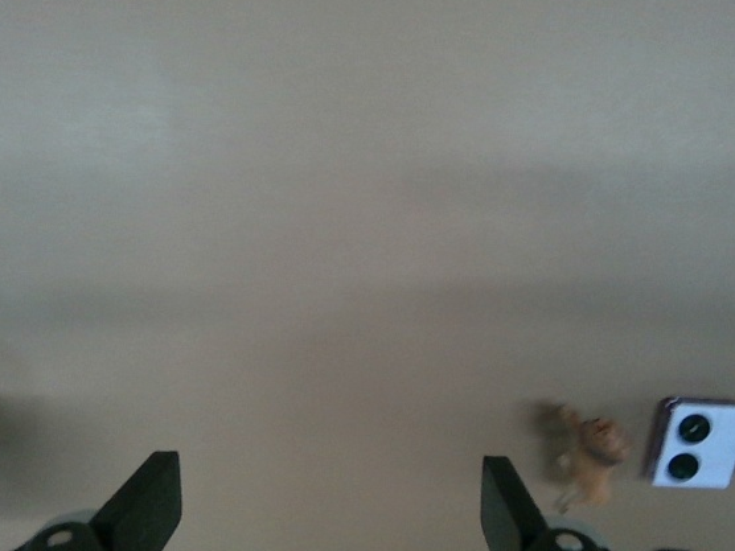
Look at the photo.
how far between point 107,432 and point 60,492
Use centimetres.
8.0 centimetres.
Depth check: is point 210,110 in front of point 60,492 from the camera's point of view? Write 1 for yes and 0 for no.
1
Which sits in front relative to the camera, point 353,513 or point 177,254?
Point 177,254.
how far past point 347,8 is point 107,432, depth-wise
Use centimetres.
7.2 centimetres.
